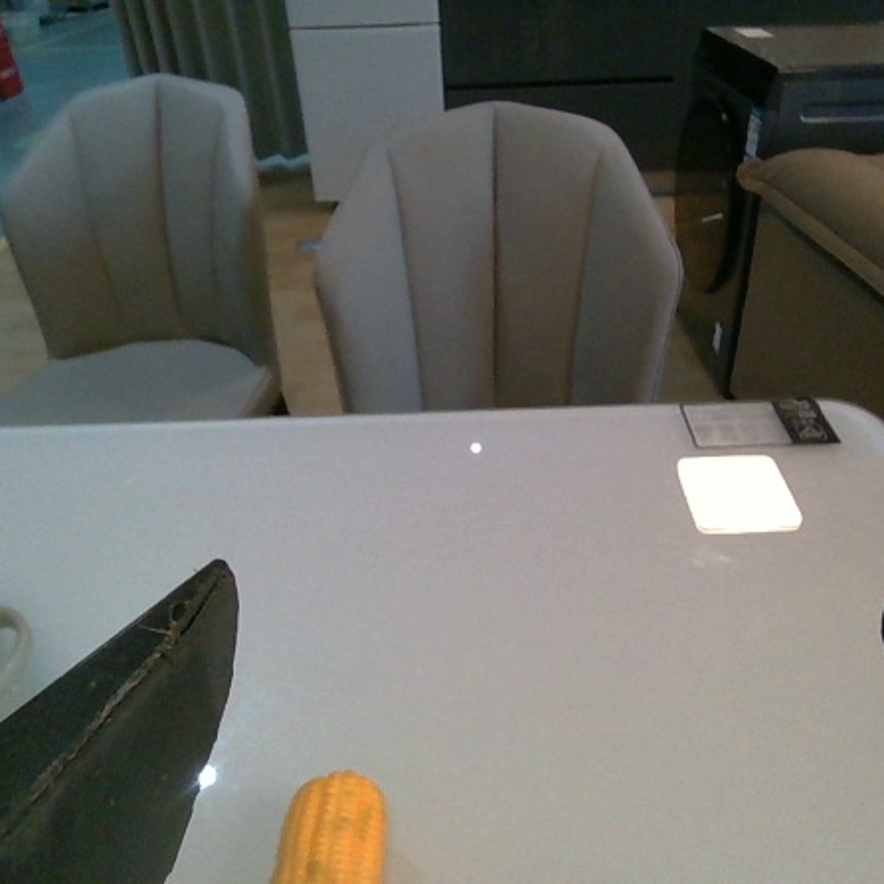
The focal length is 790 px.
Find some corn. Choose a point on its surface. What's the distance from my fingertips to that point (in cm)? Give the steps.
Where the fingertips would meet: at (556, 595), depth ~ 10.0 cm
Corn: at (333, 843), depth ~ 35.6 cm
Forward = object depth - fingertip depth = 35.6 - 10.0 = 25.6 cm
Right of the fingertips ~ -8.1 cm
Down from the fingertips ~ 17.1 cm
Total distance = sqrt(forward**2 + right**2 + down**2) = sqrt(25.6**2 + (-8.1)**2 + 17.1**2) = 31.8 cm
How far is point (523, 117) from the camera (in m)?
1.034
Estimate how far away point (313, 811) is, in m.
0.372
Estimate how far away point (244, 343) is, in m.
1.459
